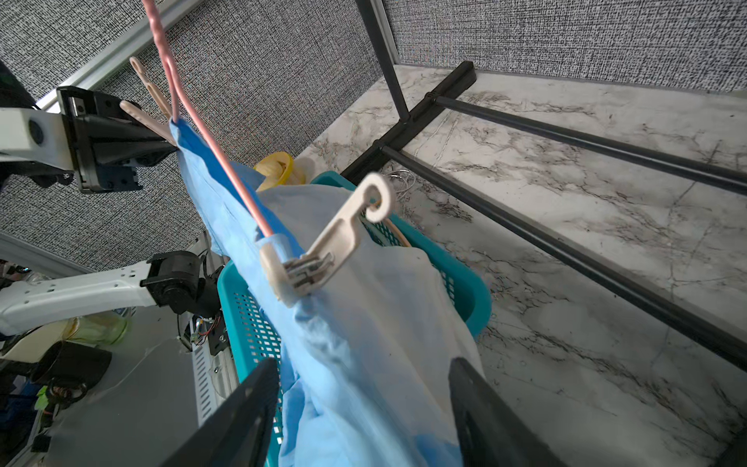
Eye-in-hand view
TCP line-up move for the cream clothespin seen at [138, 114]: 25 cm to the left, then 6 cm up
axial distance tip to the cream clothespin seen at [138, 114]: 24 cm
